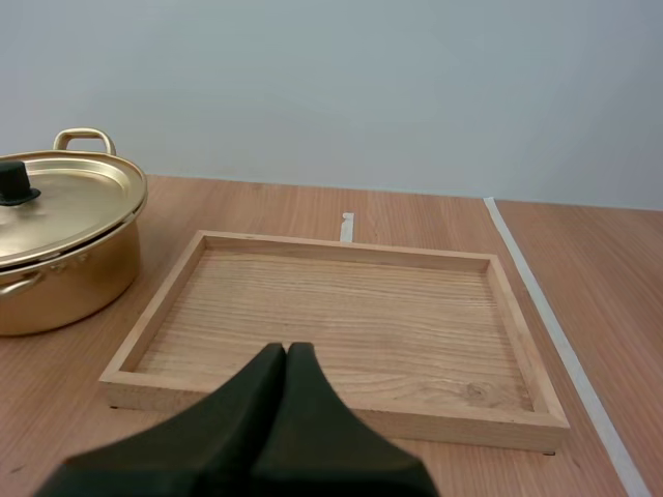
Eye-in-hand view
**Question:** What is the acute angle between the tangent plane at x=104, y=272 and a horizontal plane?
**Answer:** 76°.

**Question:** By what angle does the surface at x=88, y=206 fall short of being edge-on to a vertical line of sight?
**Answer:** 80°.

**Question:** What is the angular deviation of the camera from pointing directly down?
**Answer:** 55°.

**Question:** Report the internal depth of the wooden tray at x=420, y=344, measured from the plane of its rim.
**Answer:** 1.6 centimeters.

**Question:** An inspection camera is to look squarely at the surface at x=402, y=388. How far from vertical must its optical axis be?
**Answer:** 1°.

